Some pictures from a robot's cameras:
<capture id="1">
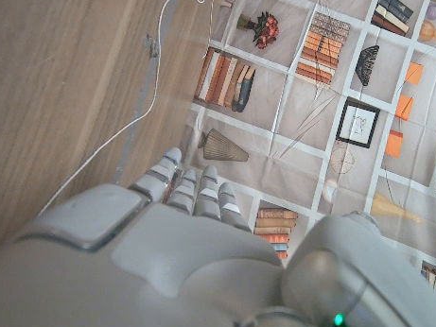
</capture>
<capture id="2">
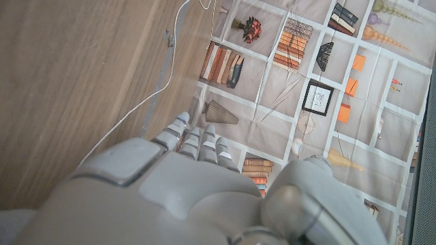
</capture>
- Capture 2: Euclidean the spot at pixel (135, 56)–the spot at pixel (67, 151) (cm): 11.7
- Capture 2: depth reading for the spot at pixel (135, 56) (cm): 18.7
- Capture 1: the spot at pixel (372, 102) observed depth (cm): 56.5
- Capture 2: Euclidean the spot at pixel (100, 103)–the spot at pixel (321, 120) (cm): 64.3
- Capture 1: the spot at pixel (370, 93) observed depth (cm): 56.7
